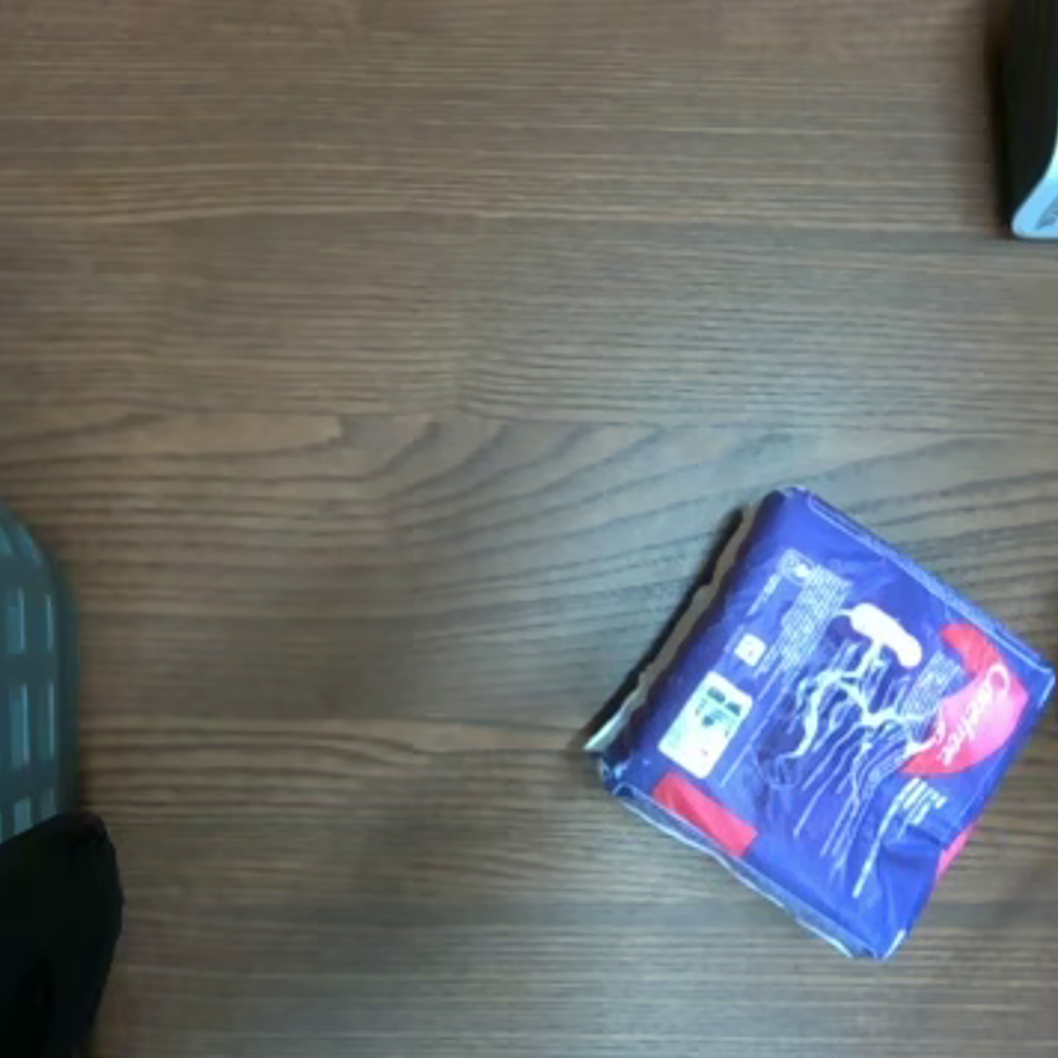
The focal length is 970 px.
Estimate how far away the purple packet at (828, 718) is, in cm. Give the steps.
Physical size ≈ 12.5 cm
Endpoints: (729, 867), (926, 573)
Apparent size = sqrt((926 - 729)^2 + (867 - 573)^2) = 354 px
Distance from the camera = focal length * physical size / apparent size = 970 * 12.5 / 354 = 34.3 cm
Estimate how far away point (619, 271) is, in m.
0.416
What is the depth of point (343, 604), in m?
0.393
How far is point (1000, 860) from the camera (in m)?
0.398
